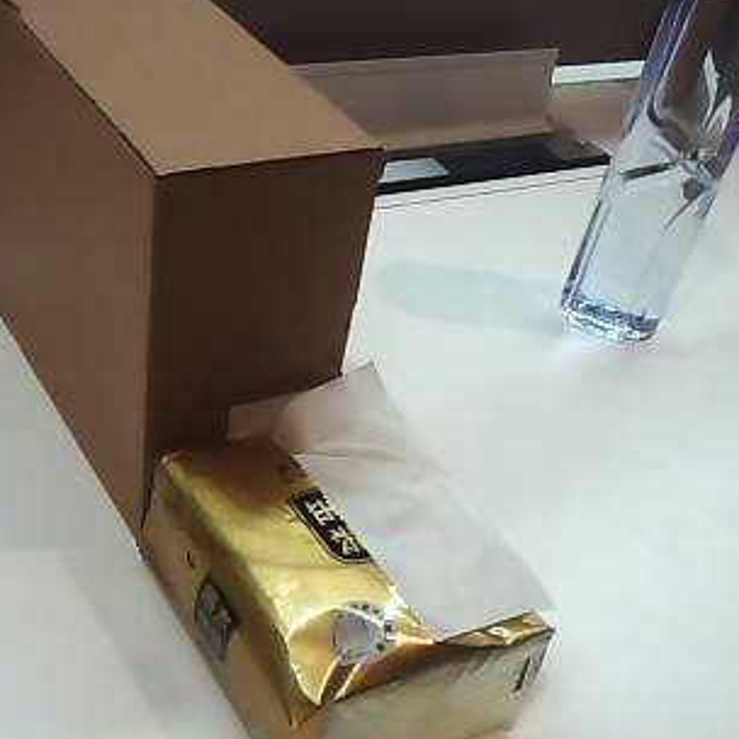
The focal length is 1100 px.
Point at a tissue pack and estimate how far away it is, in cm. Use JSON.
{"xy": [351, 694], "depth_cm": 35.5}
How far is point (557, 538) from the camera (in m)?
0.52
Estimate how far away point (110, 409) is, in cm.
45.6
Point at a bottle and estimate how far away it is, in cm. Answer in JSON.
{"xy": [730, 13], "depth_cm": 54.8}
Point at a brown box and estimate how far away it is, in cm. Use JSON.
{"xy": [168, 193], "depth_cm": 36.4}
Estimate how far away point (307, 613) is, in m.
0.38
